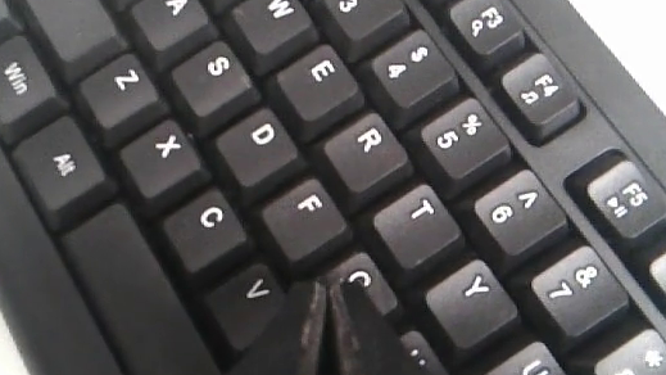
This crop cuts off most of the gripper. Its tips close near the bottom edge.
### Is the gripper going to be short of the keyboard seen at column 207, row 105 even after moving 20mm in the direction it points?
Yes.

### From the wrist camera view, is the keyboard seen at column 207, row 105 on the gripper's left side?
Yes.

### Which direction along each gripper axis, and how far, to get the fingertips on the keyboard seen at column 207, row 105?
26mm to the left, 41mm up, 38mm forward.

